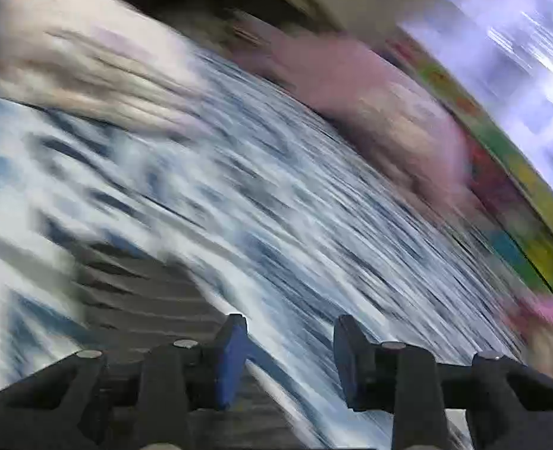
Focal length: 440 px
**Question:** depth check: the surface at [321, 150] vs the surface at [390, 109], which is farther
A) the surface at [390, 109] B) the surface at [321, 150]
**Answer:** A) the surface at [390, 109]

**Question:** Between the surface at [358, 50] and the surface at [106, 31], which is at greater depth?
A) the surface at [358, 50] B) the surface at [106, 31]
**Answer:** A) the surface at [358, 50]

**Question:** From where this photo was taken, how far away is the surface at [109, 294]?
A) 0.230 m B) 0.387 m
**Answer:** A) 0.230 m

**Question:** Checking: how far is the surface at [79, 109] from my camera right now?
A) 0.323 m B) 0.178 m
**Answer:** A) 0.323 m

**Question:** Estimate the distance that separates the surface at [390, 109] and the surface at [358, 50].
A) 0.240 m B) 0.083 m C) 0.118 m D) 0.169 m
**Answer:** A) 0.240 m

